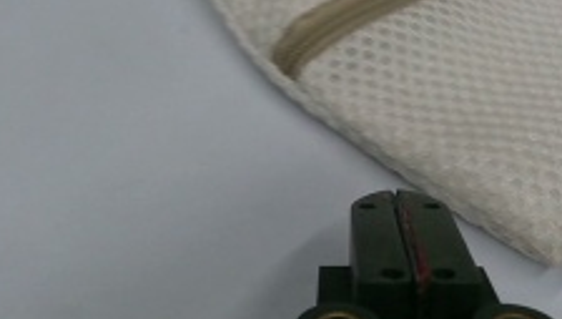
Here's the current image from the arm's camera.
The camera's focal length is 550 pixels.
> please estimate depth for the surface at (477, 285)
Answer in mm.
75 mm
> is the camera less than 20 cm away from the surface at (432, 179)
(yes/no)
Yes
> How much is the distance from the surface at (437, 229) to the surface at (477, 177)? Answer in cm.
6.2 cm
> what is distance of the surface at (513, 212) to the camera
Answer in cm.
14.1 cm
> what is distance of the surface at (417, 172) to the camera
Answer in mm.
148 mm
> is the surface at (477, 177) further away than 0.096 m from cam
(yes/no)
Yes
